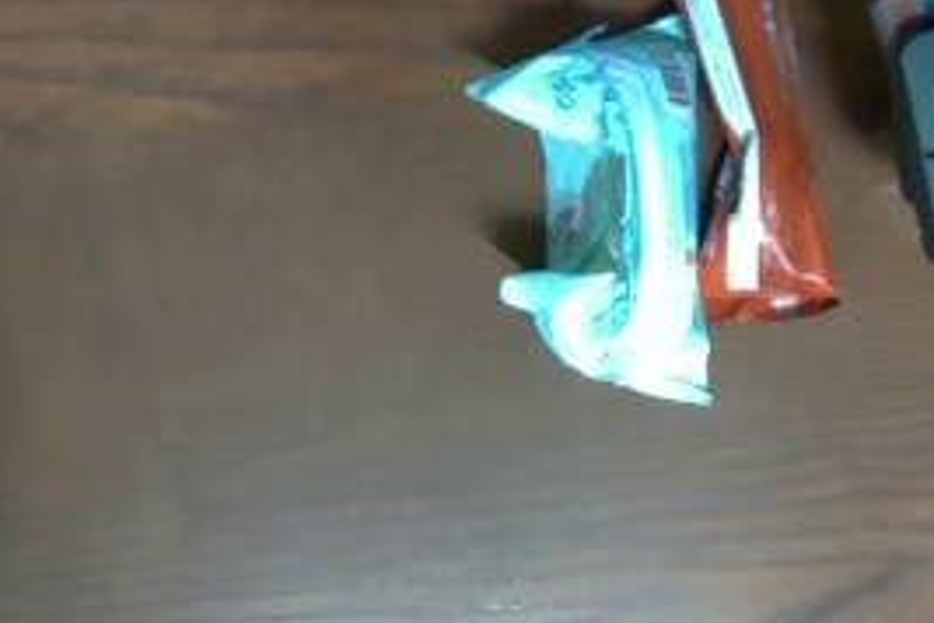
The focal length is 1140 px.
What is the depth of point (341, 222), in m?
0.37
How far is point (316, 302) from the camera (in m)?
0.37
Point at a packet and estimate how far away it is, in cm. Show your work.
Position in the image: (603, 96)
Endpoints: (581, 38), (604, 380)
Size in the image = sqrt((604 - 581)^2 + (380 - 38)^2) = 343 px
Real size: about 10.4 cm
Distance from the camera = focal length * real size / size in the image = 1140 * 10.4 / 343 = 34.6 cm
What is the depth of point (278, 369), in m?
0.37
